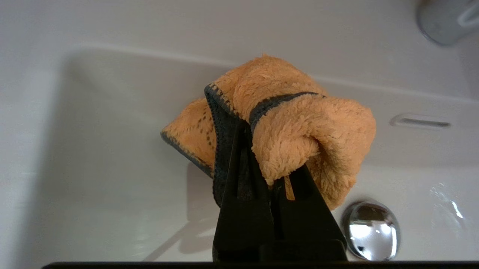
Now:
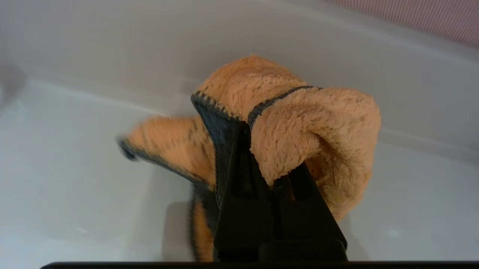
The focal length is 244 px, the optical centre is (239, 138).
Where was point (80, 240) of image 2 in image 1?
[23, 102]
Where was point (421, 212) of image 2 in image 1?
[346, 48]
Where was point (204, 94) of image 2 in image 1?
moved
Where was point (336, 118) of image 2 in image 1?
moved
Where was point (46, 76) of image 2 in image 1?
out of view
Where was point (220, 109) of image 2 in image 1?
moved
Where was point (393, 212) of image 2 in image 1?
[318, 48]
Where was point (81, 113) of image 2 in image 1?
out of view
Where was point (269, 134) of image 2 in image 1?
moved
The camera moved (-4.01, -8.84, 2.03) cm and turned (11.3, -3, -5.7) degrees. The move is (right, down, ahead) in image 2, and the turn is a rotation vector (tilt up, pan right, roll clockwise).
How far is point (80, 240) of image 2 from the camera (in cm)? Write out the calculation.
In image 1: (23, 102)
Lens distortion: small
Corrected for the turn = (23, 102) rotated by (-11.3, 3, 5.7) degrees = (50, 131)
Parallax in y = 131 - 240 = -109 px
Pixels from centre = 131 - 138 = -7 px
Depth = (focal length * move down - pixels from centre * move ahead) / parallax = (244 * (-8.84) - (-7) * 2.03) / (-109) = (-2156.96 - (-14.21)) / (-109) = -2142.75 / (-109) = 19.7 cm
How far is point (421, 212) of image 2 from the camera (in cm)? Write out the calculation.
In image 1: (346, 48)
Lens distortion: small
Corrected for the turn = (346, 48) rotated by (-11.3, 3, 5.7) degrees = (362, 109)
Parallax in y = 109 - 212 = -103 px
Pixels from centre = 109 - 138 = -29 px
Depth = (focal length * move down - pixels from centre * move ahead) / parallax = (244 * (-8.84) - (-29) * 2.03) / (-103) = (-2156.96 - (-58.87)) / (-103) = -2098.09 / (-103) = 20.4 cm
